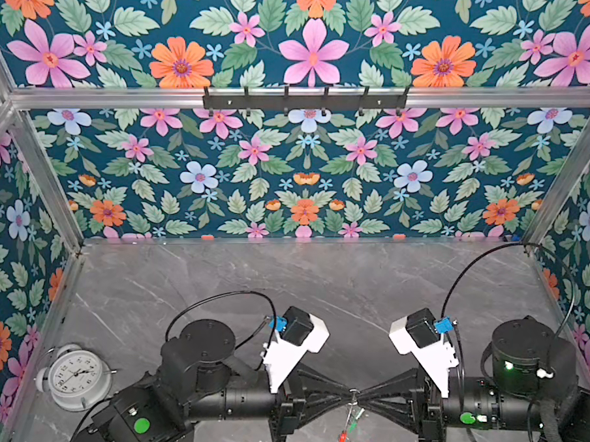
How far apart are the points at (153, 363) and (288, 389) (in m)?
0.566
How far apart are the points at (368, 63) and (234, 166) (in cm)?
36.5
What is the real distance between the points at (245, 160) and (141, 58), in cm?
29.9
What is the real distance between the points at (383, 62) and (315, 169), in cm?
28.0
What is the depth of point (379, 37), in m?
0.875
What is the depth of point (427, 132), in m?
1.035
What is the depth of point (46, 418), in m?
0.934
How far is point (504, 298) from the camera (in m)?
1.122
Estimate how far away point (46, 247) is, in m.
1.156
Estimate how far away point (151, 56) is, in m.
0.898
